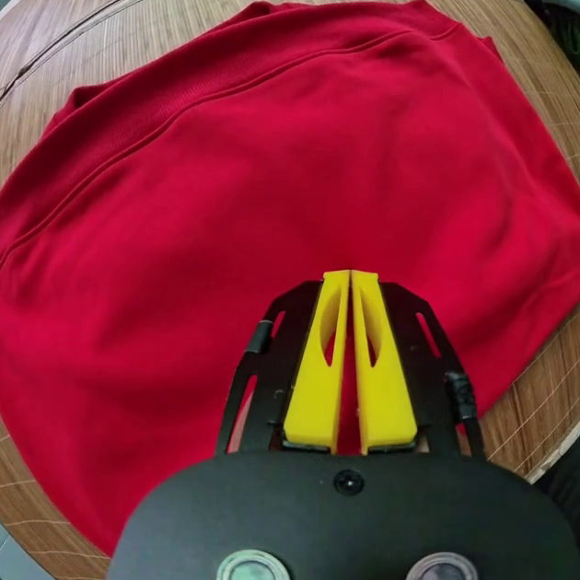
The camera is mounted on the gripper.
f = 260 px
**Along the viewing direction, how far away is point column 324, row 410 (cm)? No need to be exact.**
7 cm

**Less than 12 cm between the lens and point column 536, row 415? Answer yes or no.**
no

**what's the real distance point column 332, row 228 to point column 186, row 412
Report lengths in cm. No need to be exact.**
16 cm

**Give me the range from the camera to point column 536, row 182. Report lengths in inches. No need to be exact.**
7 in

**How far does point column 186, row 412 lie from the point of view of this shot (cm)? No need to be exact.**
16 cm

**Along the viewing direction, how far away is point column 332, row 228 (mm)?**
162 mm

